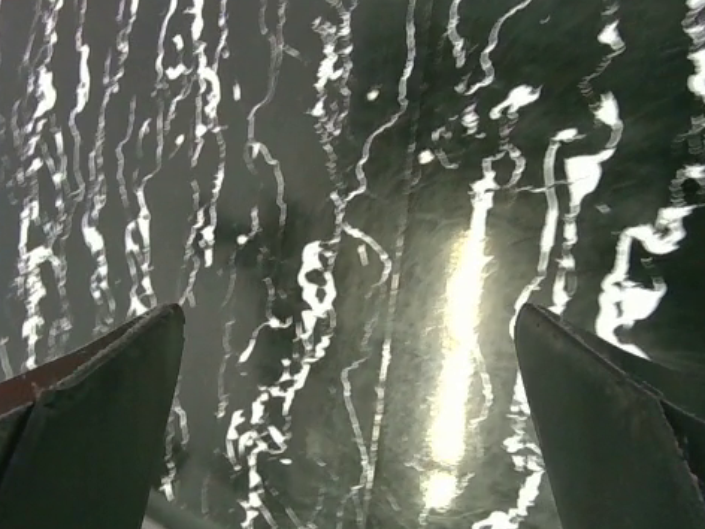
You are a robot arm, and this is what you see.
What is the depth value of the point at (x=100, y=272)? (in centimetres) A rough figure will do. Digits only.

46

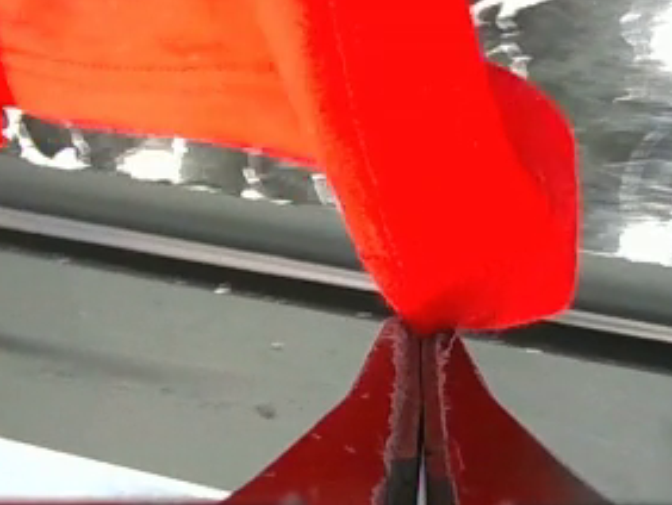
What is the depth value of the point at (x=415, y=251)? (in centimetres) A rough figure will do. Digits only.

14

